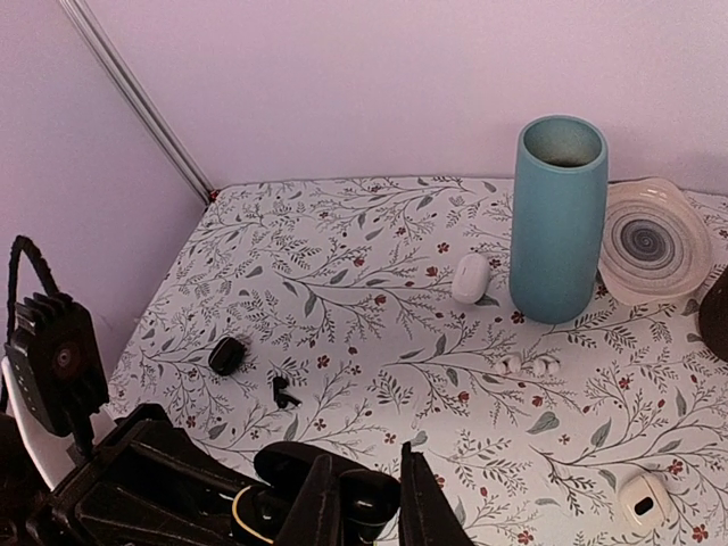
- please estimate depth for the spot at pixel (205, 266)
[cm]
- About 64.6 centimeters.
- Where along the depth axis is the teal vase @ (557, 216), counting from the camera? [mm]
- About 271 millimeters.
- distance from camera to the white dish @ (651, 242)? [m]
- About 0.392 meters.
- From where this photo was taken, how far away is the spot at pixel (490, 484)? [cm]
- About 31.9 centimeters.
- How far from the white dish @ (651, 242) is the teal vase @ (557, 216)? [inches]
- About 9.5 inches.
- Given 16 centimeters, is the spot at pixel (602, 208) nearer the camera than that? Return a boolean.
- False
